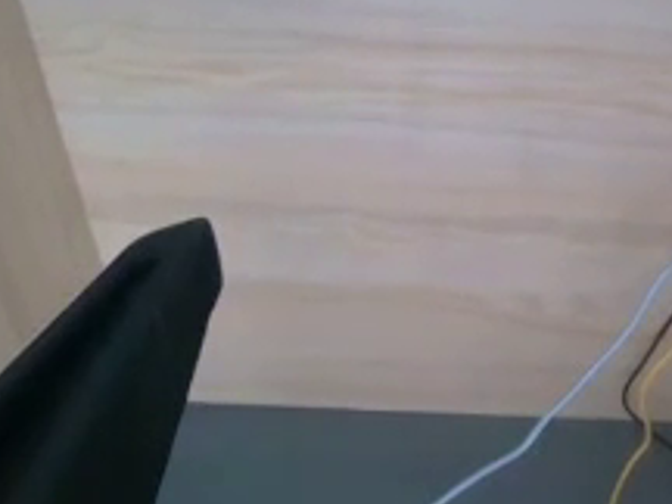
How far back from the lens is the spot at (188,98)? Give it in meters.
0.996 m.
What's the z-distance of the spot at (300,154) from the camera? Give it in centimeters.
102.0 cm.
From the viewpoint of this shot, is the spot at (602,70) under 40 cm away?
No.
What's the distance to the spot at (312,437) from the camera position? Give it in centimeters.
125.1 cm.
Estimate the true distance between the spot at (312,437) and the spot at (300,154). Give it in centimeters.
38.7 cm.
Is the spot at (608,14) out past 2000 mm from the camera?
No.
